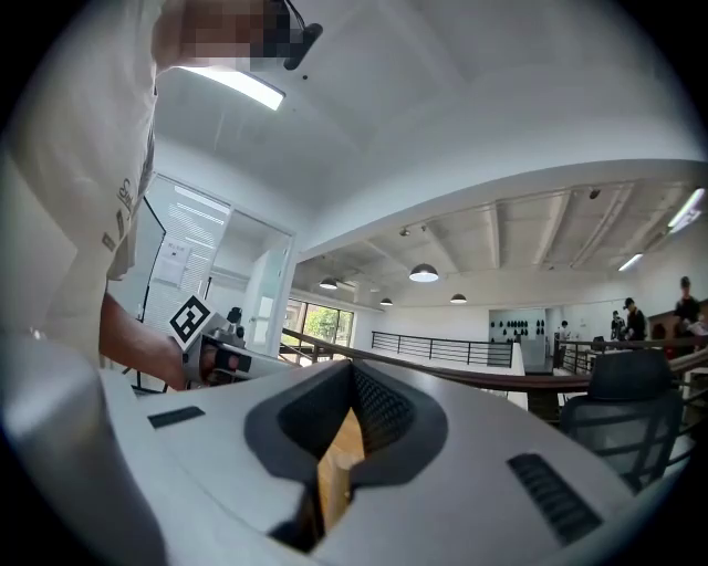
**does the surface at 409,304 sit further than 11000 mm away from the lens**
No.

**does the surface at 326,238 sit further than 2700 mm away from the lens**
No.

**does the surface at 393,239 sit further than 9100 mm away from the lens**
No.

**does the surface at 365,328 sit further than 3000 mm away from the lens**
Yes.

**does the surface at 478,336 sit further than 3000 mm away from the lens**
Yes.

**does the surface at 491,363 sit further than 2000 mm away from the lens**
Yes.

